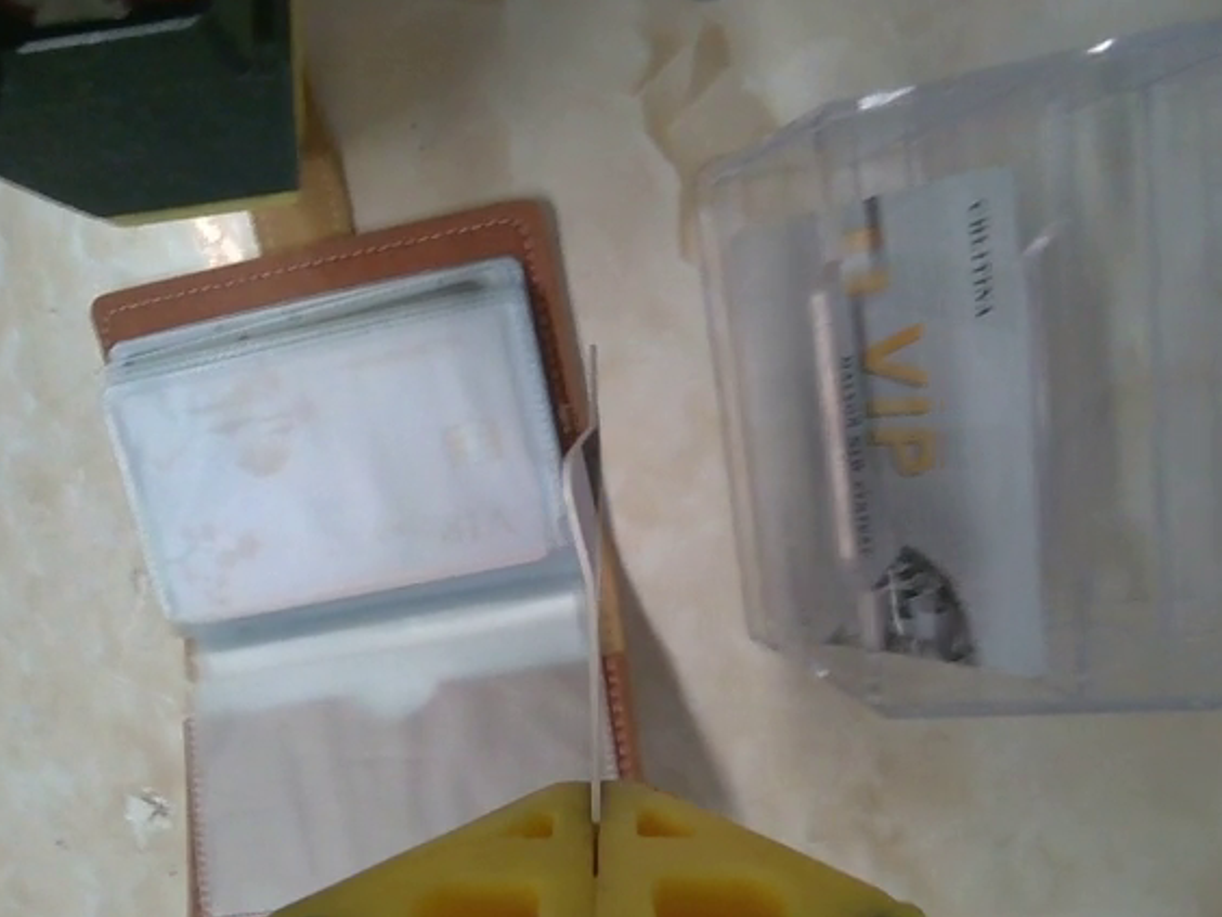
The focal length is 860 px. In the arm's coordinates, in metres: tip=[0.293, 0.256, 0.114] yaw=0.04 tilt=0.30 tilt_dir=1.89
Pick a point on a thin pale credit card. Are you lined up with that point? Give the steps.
Thin pale credit card: at (588, 519)
Where the gripper would land: (635, 588)
Error right in the picture ≈ -0.009 m
Error up in the picture ≈ 0.017 m
Picture right, in the arm's axes = (cos(yaw), sin(yaw)) = (cos(0.04), sin(0.04)) = (0.999, 0.040)
Picture up, in the arm's axes = (-sin(yaw), cos(yaw)) = (-0.040, 0.999)
Move = error right · picture right + error up · picture up = -0.009 · (0.999, 0.040) + 0.017 · (-0.040, 0.999) = (-0.010, 0.017) m
New position = tip + move = (0.293, 0.256) + (-0.010, 0.017) = (0.283, 0.273) m
Distance to move = √((-0.010)² + 0.017²) = 0.01972 m
Lined up (within 0.02 m)? 0.01972 < 0.02, so yes
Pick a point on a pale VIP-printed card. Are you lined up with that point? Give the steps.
Pale VIP-printed card: at (941, 410)
Where the gripper would land: (635, 588)
Error right in the picture ≈ 0.055 m
Error up in the picture ≈ 0.042 m
Picture right, in the arm's axes = (cos(yaw), sin(yaw)) = (cos(0.04), sin(0.04)) = (0.999, 0.040)
Picture up, in the arm's axes = (-sin(yaw), cos(yaw)) = (-0.040, 0.999)
Move = error right · picture right + error up · picture up = 0.055 · (0.999, 0.040) + 0.042 · (-0.040, 0.999) = (0.053, 0.044) m
New position = tip + move = (0.293, 0.256) + (0.053, 0.044) = (0.346, 0.300) m
Distance to move = √(0.053² + 0.044²) = 0.069 m
Lined up (within 0.02 m)? 0.069 ≥ 0.02, so no
